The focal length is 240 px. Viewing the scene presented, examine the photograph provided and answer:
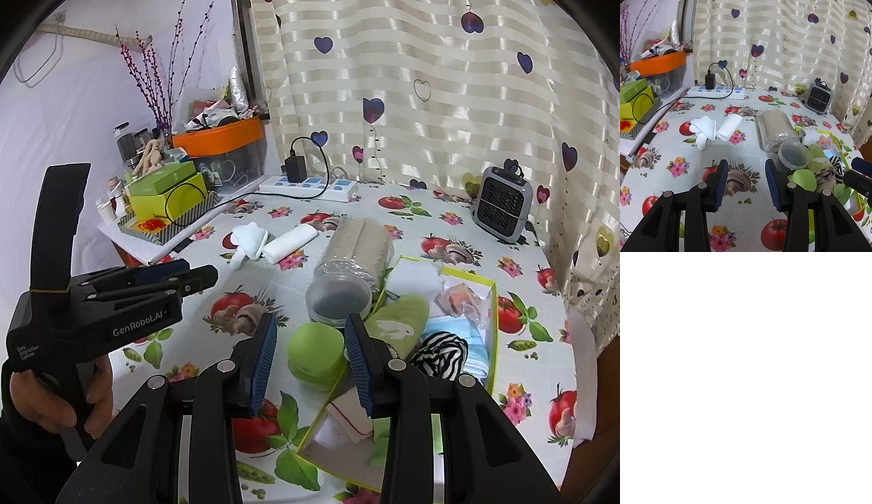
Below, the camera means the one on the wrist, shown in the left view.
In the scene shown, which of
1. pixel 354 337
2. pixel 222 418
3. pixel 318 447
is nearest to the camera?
pixel 222 418

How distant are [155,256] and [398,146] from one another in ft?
2.074

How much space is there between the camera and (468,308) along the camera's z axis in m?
0.214

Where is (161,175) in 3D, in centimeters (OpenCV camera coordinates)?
(-40.3, -23.2, 53.3)

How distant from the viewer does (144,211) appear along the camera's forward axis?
1.951 feet

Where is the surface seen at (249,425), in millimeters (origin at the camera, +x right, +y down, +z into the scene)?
(-60, 168, 194)

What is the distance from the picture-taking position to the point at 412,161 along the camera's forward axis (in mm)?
512

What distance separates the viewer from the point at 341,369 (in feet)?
0.654

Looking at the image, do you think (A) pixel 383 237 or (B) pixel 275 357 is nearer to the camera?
(B) pixel 275 357

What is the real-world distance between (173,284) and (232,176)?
615 millimetres

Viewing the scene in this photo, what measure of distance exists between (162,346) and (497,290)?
0.502 metres

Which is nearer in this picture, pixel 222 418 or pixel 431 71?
pixel 222 418

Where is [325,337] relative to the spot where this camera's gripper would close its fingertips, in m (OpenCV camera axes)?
(0.014, 0.032, 0.076)

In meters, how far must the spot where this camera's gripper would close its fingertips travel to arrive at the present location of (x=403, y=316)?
0.134

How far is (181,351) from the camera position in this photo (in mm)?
270

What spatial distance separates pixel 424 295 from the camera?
0.252 metres

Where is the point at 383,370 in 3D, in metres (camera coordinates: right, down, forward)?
(0.027, 0.040, 0.076)

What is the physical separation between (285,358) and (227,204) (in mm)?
496

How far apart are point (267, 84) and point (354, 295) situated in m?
0.633

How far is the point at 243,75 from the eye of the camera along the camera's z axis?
0.570 m

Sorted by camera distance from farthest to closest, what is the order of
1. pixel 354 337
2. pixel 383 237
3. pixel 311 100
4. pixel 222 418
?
1. pixel 311 100
2. pixel 383 237
3. pixel 354 337
4. pixel 222 418

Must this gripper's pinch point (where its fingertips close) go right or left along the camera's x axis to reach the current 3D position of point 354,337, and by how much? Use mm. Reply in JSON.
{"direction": "right", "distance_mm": 19}

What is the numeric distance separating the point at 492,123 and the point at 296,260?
52.6cm

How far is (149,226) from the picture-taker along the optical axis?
0.567 metres

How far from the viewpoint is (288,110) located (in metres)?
0.581

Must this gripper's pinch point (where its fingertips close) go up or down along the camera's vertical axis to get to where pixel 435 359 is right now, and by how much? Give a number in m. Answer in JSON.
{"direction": "down", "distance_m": 0.054}

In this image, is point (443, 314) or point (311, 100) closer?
point (443, 314)
